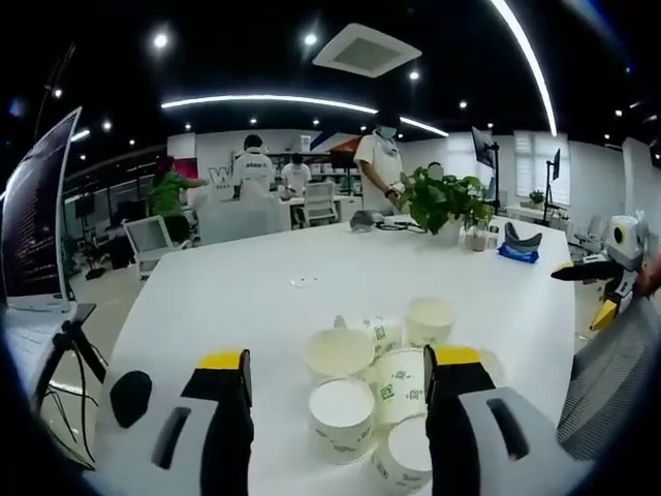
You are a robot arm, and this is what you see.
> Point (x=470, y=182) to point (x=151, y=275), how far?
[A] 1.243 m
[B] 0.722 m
A
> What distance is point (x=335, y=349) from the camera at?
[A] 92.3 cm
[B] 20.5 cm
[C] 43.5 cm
B
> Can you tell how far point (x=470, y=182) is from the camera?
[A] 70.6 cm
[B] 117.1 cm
A
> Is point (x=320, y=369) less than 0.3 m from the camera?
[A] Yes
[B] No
A
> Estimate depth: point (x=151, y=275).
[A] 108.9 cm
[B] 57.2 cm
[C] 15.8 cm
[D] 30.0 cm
B
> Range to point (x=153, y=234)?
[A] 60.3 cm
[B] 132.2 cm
B
